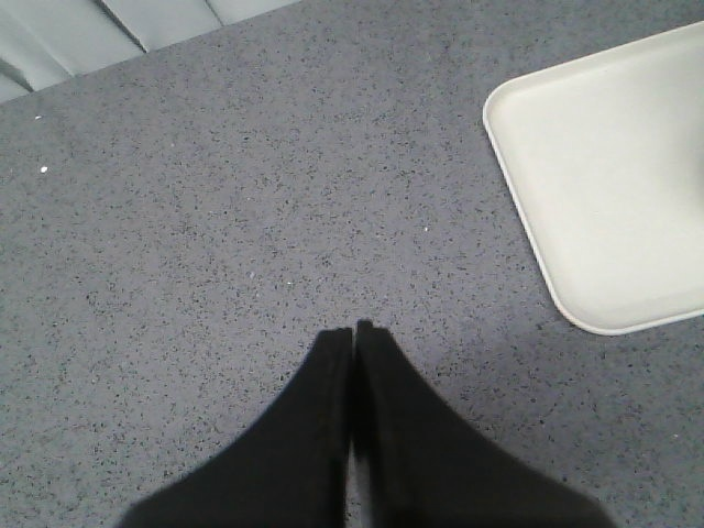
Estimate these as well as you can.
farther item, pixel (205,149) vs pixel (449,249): pixel (205,149)
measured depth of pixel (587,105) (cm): 43
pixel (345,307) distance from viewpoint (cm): 40
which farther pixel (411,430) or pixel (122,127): pixel (122,127)
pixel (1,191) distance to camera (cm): 55
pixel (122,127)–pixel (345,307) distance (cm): 31
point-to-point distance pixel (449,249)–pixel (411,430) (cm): 33
